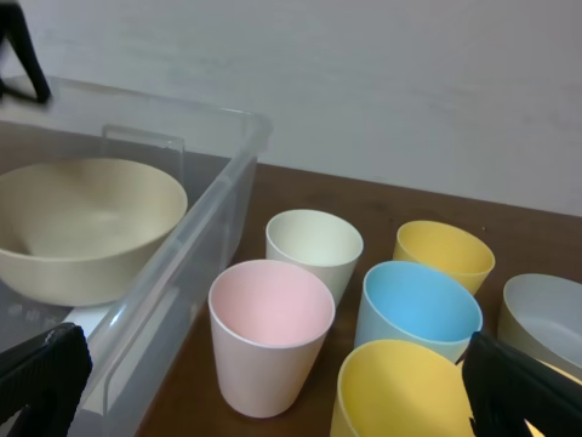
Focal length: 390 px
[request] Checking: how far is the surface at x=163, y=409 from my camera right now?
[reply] 10.1 inches.
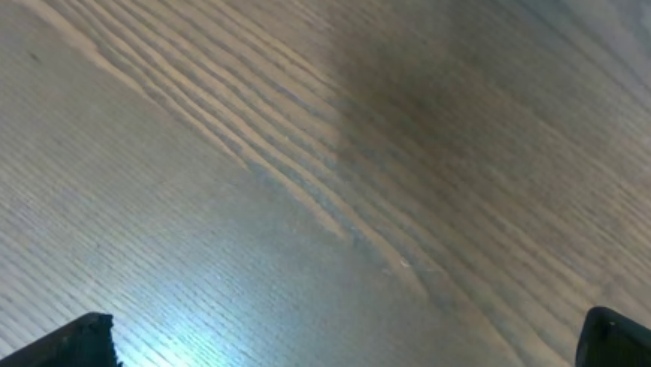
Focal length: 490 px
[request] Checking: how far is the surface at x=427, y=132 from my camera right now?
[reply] 12.4 inches.
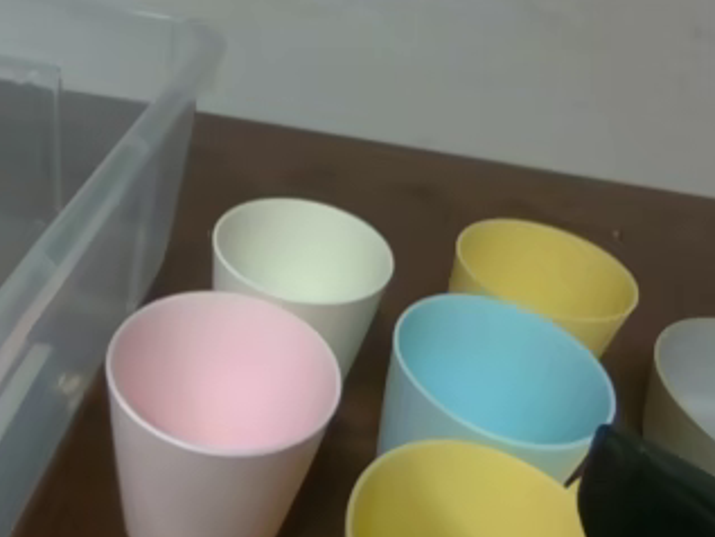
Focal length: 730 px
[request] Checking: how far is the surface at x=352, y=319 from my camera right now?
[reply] 11.7 inches.
